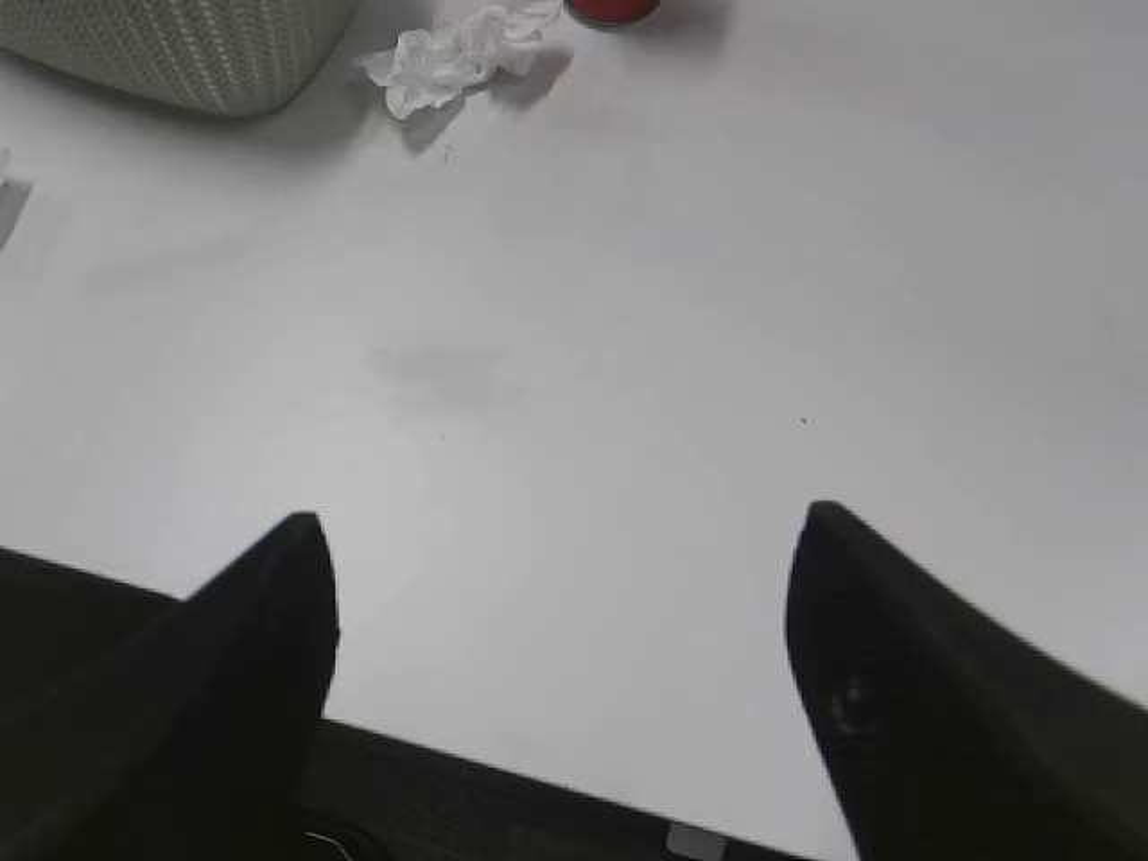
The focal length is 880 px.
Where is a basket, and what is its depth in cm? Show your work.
Position in the image: (198, 45)
Edge pixels: (24, 59), (325, 59)
Apparent size = 325 - 24 = 301 px
True size: about 12.9 cm
Distance from the camera = focal length * true size / apparent size = 880 * 12.9 / 301 = 37.7 cm
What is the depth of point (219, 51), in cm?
35.0
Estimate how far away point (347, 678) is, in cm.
30.0
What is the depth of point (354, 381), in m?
0.350
